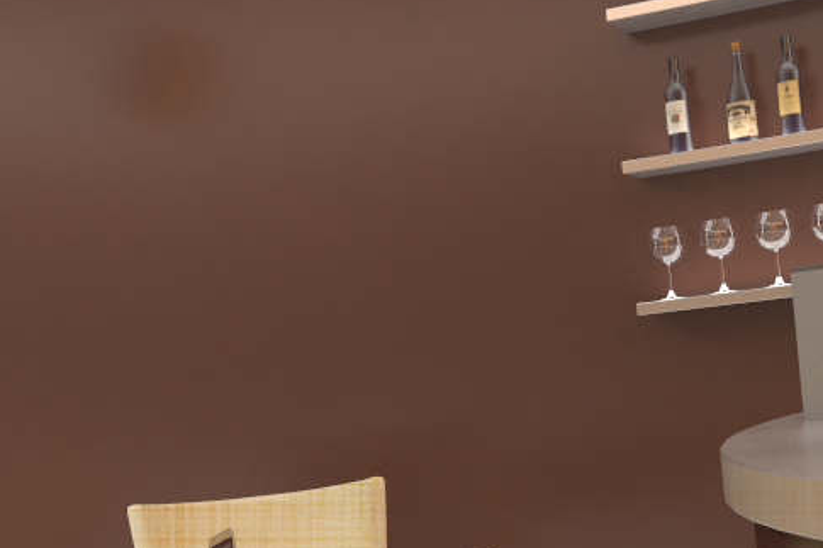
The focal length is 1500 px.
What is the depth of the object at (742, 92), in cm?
443.7
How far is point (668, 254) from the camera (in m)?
4.519
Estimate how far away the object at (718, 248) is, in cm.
451.4
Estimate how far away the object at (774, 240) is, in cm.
444.0
